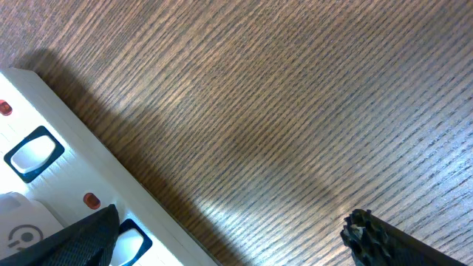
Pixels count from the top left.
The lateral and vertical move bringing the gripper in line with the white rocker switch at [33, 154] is 8.3 centimetres left and 2.2 centimetres up.
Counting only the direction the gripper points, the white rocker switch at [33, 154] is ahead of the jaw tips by 1.3 centimetres.
